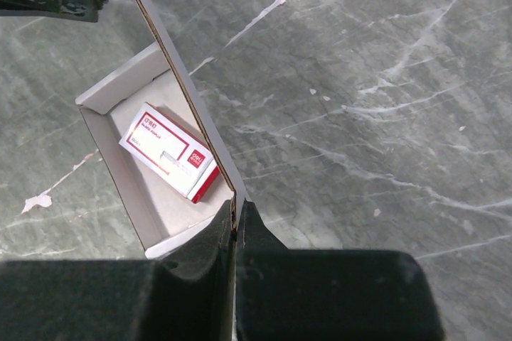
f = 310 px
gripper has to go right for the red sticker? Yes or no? No.
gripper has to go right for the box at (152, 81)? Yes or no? No.
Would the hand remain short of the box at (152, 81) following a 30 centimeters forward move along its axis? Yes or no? No.
